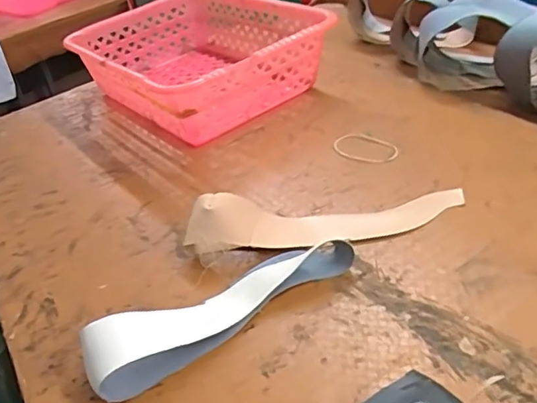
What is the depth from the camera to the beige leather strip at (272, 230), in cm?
58.7
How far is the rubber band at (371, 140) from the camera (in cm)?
72.0
